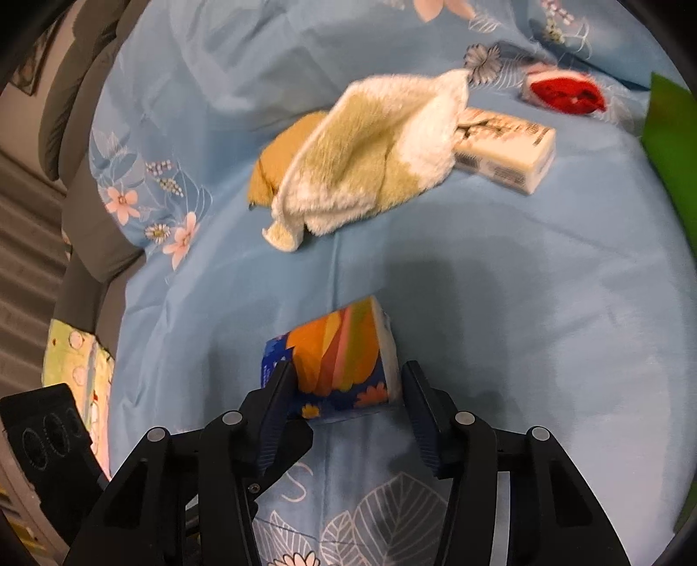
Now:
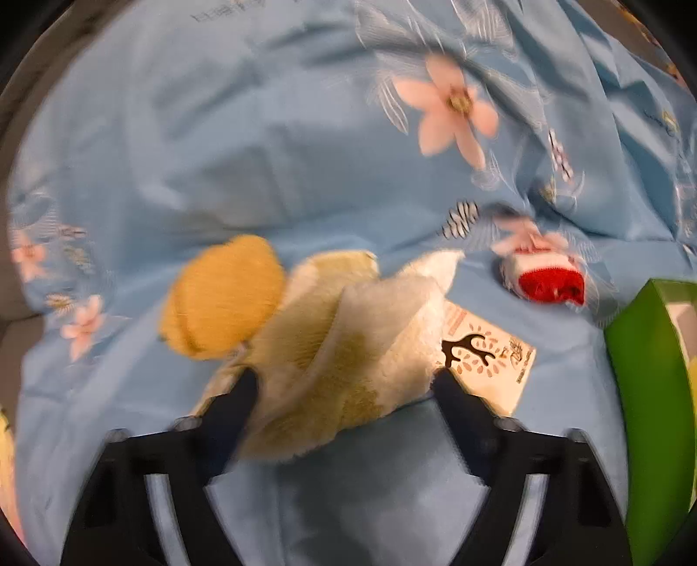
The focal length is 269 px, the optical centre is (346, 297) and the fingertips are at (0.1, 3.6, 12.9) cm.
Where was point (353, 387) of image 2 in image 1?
[389, 161]
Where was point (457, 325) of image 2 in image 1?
[475, 116]
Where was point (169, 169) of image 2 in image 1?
[234, 85]
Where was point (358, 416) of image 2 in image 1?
[398, 188]
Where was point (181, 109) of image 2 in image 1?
[230, 45]
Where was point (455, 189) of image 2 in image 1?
[461, 39]
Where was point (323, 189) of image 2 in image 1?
[357, 62]
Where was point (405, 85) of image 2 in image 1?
out of view
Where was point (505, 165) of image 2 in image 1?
[500, 14]
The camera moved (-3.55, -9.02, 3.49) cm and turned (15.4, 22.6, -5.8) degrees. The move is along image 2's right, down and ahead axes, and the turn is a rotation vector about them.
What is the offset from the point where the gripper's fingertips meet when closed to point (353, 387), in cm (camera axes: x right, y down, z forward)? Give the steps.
Match in image 1: (389, 161)
Lens distortion: too large to triangulate
Estimated depth: about 13.2 cm
Right of the camera: about 0.4 cm
Down from the camera: about 4.6 cm
From the fingertips = (right, down, depth) - fingertips = (0.4, 4.6, 13.2) - (0.1, 3.6, 12.9) = (0.3, 1.0, 0.3) cm
Would closing now pinch that exact spot? maybe
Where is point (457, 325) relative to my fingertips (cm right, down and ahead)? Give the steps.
Match in image 1: (475, 116)
Lens distortion: too large to triangulate
Estimated depth: about 15.3 cm
Right of the camera: about 6.8 cm
Down from the camera: about 1.7 cm
From the fingertips = (right, down, depth) - fingertips = (6.8, 1.7, 15.3) - (0.1, 3.6, 12.9) = (6.7, -1.9, 2.4) cm
Would closing now pinch that exact spot? no
